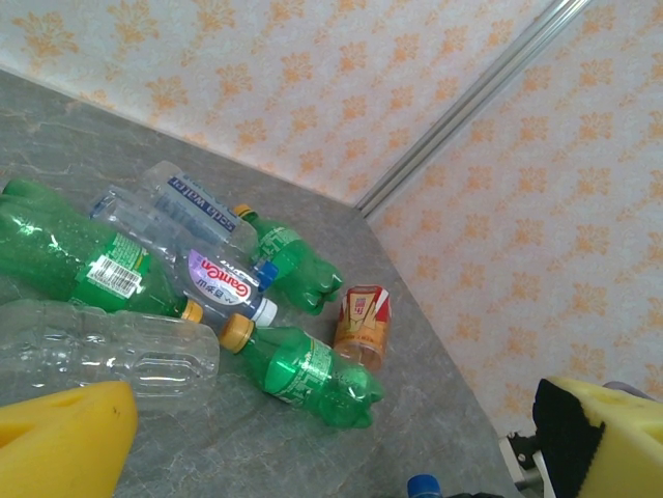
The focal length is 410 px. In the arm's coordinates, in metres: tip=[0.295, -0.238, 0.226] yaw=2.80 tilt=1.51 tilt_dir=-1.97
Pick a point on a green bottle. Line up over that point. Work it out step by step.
Green bottle: pixel (293, 367)
Going straight down, the gripper lands: below the image
Gap right in the image ~ 0.093 m
Gap up in the image ~ 0.177 m
Image right, in the arm's axes = (cos(yaw), sin(yaw)) = (cos(2.80), sin(2.80)) = (-0.942, 0.335)
Image up, in the arm's axes = (-sin(yaw), cos(yaw)) = (-0.335, -0.942)
Move = gap right * image right + gap up * image up = 0.093 * (-0.942, 0.335) + 0.177 * (-0.335, -0.942) = (-0.147, -0.136) m
Goal = tip + move = (0.295, -0.238) + (-0.147, -0.136) = (0.148, -0.374) m
Length of the move = sqrt((-0.147)**2 + (-0.136)**2) = 0.200 m
Already lined up (within 0.02 m)? 0.200 >= 0.02, so no
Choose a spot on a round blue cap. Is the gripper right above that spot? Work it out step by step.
Round blue cap: pixel (267, 270)
Going straight down, the gripper lands: below the image
Gap right in the image ~ 0.052 m
Gap up in the image ~ 0.289 m
Image right, in the arm's axes = (cos(yaw), sin(yaw)) = (cos(2.80), sin(2.80)) = (-0.942, 0.335)
Image up, in the arm's axes = (-sin(yaw), cos(yaw)) = (-0.335, -0.942)
Move = gap right * image right + gap up * image up = 0.052 * (-0.942, 0.335) + 0.289 * (-0.335, -0.942) = (-0.146, -0.255) m
Goal = tip + move = (0.295, -0.238) + (-0.146, -0.255) = (0.149, -0.493) m
Length of the move = sqrt((-0.146)**2 + (-0.255)**2) = 0.294 m
Lined up (within 0.02 m)? 0.294 >= 0.02, so no
